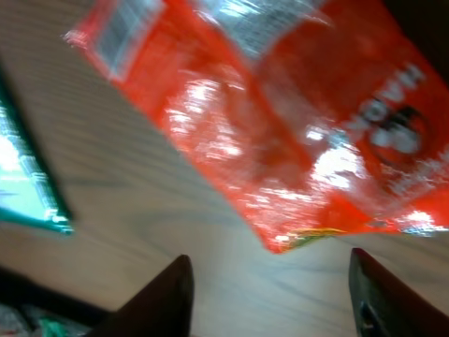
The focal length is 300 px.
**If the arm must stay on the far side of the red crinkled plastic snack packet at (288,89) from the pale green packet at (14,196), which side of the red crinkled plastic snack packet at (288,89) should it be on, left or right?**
Right.

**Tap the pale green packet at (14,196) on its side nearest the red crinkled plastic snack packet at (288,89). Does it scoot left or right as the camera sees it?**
Left.

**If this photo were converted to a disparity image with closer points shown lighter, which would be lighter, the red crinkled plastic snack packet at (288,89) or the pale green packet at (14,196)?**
The red crinkled plastic snack packet.

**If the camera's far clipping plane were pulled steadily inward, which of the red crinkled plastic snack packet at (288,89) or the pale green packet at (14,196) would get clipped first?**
The pale green packet.

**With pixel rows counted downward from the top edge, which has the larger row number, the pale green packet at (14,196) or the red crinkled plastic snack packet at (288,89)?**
The pale green packet.

